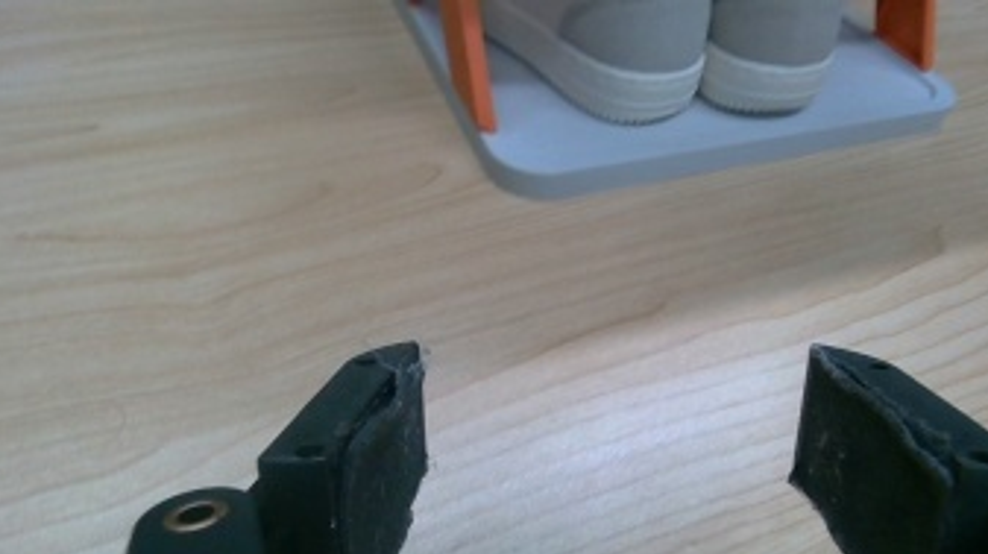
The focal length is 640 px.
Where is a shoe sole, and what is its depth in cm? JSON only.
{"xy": [625, 95], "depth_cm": 26.0}
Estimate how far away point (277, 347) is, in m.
0.191
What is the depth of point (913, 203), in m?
0.272
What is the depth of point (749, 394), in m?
0.200
